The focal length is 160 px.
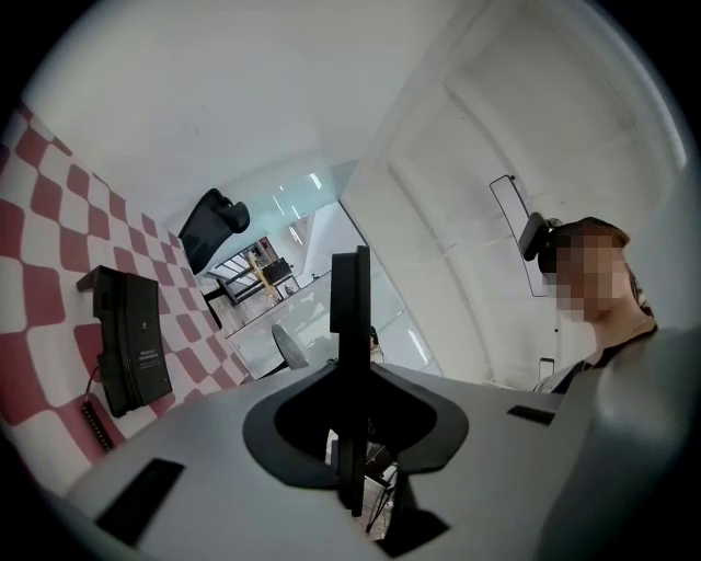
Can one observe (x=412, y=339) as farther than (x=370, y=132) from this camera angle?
Yes

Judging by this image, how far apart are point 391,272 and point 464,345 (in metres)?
1.926

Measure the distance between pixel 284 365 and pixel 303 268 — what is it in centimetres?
236.9

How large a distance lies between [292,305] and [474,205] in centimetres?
260.9

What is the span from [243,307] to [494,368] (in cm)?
495.2

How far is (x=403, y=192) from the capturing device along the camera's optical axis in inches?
93.56

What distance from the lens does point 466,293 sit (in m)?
2.401

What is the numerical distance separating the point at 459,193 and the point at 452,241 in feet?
2.306

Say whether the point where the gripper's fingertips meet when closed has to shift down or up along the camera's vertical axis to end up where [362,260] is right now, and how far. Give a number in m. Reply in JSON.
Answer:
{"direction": "up", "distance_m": 0.069}

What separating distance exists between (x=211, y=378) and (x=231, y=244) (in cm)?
174.6

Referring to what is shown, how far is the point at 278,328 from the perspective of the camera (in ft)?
5.260

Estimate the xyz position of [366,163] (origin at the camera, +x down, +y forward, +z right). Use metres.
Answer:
(-1.551, 1.832, 0.200)

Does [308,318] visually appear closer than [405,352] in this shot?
Yes

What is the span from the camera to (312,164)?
129.6 cm

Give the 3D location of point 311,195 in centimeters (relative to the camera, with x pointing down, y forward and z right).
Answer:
(-103.1, 174.0, -44.8)

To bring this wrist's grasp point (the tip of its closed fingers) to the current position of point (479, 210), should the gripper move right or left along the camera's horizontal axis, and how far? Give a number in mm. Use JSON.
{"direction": "right", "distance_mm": 1598}

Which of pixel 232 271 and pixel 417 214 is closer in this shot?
pixel 417 214

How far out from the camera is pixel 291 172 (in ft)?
4.064

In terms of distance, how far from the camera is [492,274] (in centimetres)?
192.4

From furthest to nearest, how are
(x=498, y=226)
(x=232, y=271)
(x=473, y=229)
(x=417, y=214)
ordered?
(x=232, y=271), (x=417, y=214), (x=473, y=229), (x=498, y=226)

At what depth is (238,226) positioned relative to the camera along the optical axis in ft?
3.138

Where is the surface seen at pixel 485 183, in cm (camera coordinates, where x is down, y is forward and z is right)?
(-117.9, 142.2, 156.2)

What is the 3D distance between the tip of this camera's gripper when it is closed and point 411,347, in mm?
2699

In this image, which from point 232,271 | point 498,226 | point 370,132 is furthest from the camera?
point 232,271

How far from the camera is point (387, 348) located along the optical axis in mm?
2391

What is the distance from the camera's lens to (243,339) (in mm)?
1753

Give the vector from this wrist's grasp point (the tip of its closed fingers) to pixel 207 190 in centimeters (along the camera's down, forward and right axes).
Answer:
(-71.0, 72.6, -99.3)
